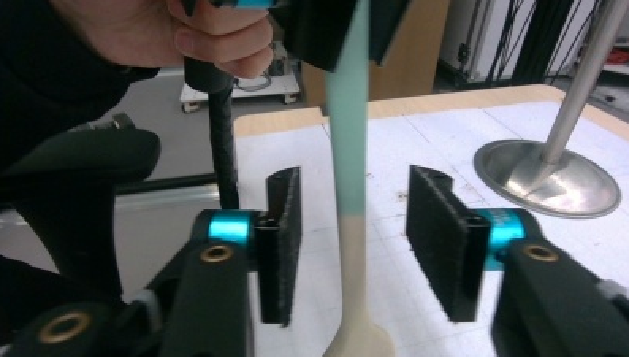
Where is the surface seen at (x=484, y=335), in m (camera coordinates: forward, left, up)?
(0.237, -0.119, -0.110)

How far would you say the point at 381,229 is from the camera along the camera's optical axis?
1.061ft

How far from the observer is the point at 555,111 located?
1.705ft

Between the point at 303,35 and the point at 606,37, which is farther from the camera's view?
the point at 606,37

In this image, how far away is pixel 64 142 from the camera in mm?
372

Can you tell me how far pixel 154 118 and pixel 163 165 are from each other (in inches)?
21.10

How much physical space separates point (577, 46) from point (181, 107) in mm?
2446

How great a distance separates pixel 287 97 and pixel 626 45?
2404 mm

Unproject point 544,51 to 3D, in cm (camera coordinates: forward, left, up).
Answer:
(127.2, -86.1, 47.5)

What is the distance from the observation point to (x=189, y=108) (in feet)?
6.680

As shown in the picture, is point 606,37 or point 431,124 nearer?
point 606,37

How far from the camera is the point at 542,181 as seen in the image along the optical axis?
0.363 meters

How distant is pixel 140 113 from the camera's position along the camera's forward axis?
6.684ft

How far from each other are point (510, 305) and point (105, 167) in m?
0.369

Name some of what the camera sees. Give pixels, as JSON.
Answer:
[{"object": "toothbrush", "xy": [349, 175]}]

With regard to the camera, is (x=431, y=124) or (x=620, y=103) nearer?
(x=431, y=124)

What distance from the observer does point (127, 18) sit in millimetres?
173

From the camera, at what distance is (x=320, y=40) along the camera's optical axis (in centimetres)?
7.6
